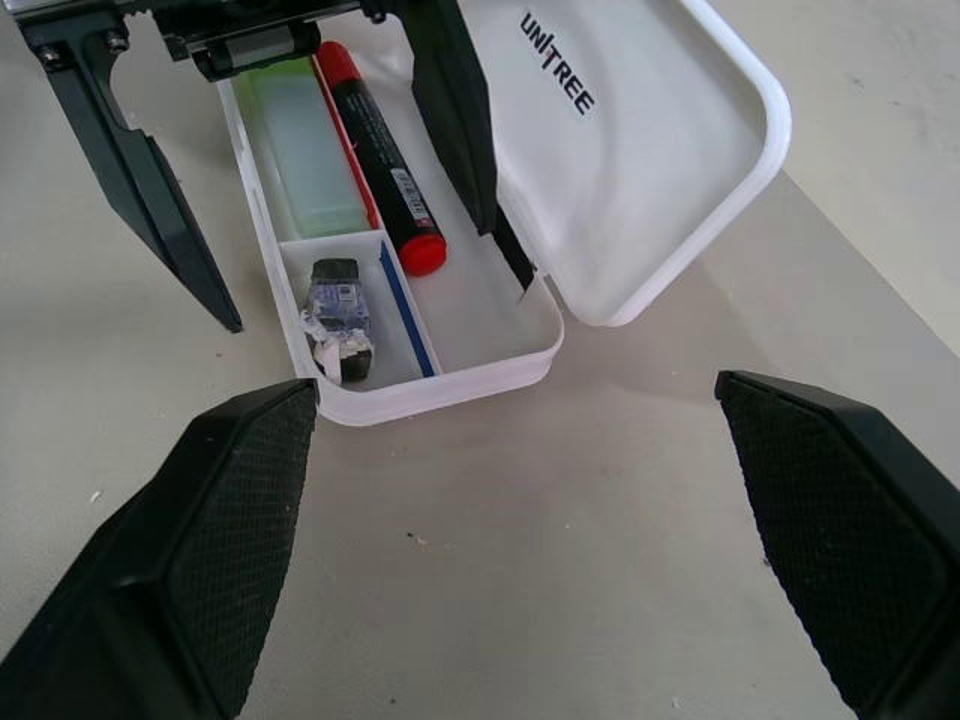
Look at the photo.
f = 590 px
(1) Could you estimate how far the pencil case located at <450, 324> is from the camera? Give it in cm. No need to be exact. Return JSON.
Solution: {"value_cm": 21}
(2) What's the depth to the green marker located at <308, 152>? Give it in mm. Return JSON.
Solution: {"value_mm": 221}
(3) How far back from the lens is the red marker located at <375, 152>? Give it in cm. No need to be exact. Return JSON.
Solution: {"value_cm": 22}
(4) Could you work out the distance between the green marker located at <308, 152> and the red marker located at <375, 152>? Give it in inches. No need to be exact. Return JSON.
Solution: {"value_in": 1}
